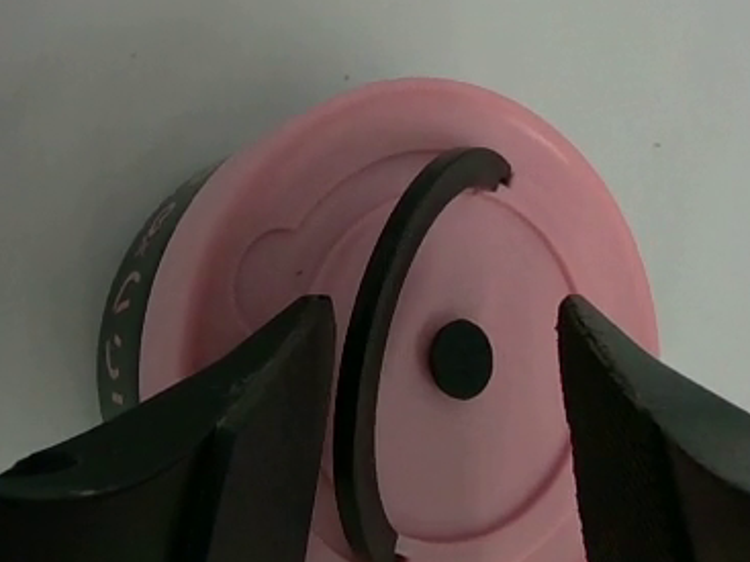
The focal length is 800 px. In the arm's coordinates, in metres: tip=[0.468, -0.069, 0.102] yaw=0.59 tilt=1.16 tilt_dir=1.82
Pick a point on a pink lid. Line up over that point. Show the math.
Pink lid: pixel (477, 489)
Spot straight below the gripper: (400, 318)
Error right in the picture ≈ 0.021 m
Error up in the picture ≈ -0.035 m
Picture right, in the arm's axes = (cos(yaw), sin(yaw)) = (cos(0.59), sin(0.59)) = (0.831, 0.556)
Picture up, in the arm's axes = (-sin(yaw), cos(yaw)) = (-0.556, 0.831)
Move = error right × picture right + error up × picture up = 0.021 × (0.831, 0.556) + (-0.035) × (-0.556, 0.831) = (0.037, -0.017) m
Target = tip + move = (0.468, -0.069) + (0.037, -0.017) = (0.505, -0.086) m
Distance to move = √(0.037² + (-0.017)²) = 0.041 m
Lined up already (within 0.02 m)? 0.041 ≥ 0.02, so no
